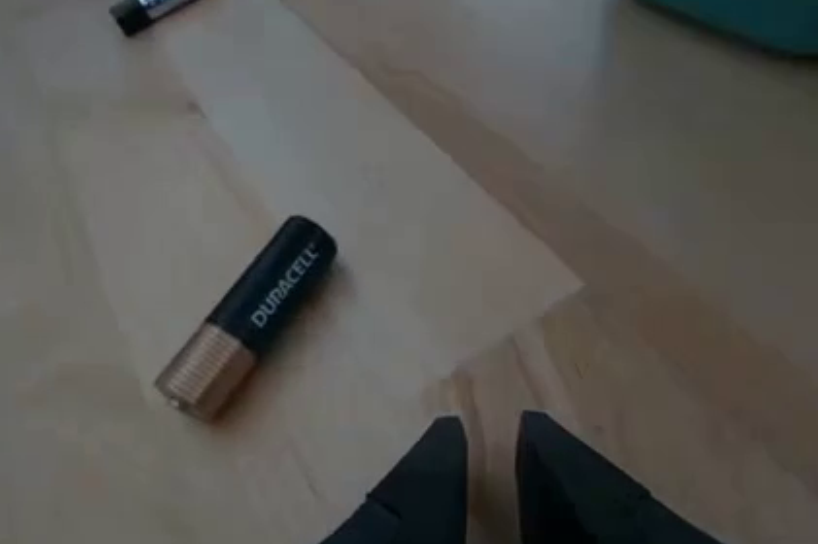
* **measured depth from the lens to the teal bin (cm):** 14
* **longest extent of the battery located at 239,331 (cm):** 5
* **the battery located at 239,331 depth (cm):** 13
